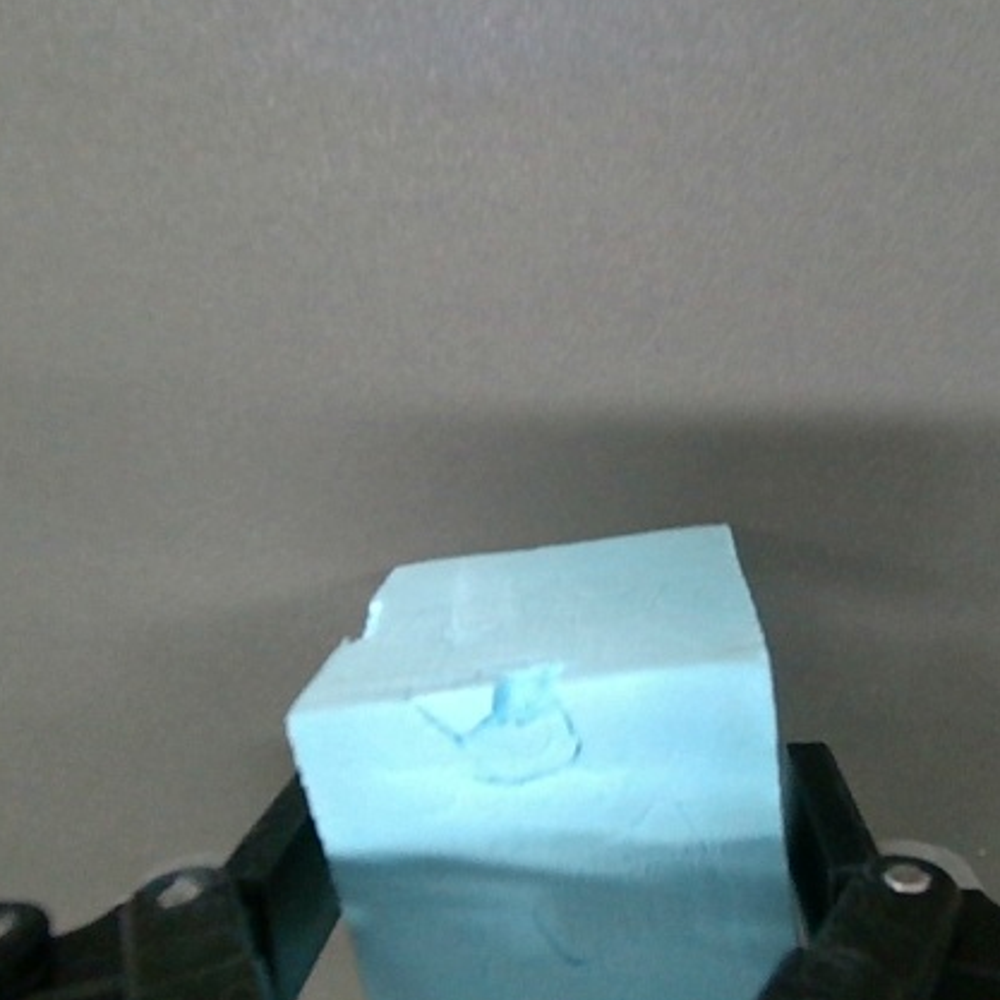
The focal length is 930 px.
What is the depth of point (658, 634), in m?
0.125
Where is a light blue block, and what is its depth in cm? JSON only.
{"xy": [538, 754], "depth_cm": 11.6}
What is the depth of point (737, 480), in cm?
16.4
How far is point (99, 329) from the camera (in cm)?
16.0
